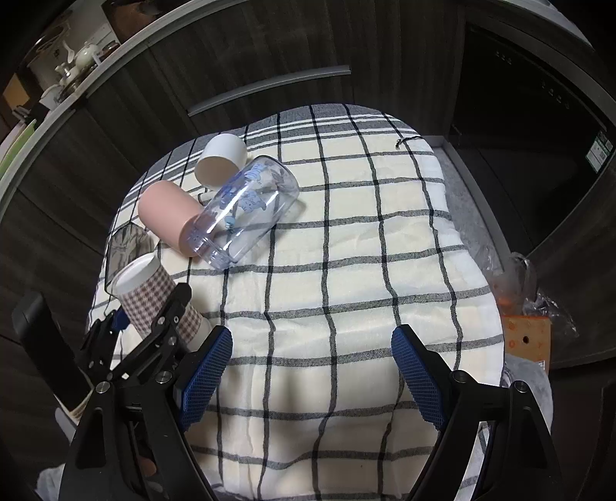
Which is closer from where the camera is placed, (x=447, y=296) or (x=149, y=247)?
(x=447, y=296)

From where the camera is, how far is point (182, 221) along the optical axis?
230 mm

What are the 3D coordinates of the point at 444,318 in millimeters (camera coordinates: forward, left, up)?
(192, -123, -50)

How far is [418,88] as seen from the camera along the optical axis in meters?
0.62

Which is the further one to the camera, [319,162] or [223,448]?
[319,162]

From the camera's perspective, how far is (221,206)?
0.691 ft

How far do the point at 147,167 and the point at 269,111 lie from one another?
62.2cm

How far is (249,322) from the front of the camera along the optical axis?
227 millimetres

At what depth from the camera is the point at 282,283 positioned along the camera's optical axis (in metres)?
0.24

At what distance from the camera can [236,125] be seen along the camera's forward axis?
2.459 feet

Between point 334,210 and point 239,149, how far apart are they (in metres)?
0.15

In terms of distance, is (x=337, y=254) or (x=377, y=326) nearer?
(x=377, y=326)

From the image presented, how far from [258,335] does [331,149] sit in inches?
10.35

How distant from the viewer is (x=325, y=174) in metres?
0.29

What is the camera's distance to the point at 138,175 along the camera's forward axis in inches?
32.87

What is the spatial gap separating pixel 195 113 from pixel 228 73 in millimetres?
203

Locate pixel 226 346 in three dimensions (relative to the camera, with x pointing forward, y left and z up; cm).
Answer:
(10.5, 4.2, -4.0)

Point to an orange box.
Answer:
[527, 335]
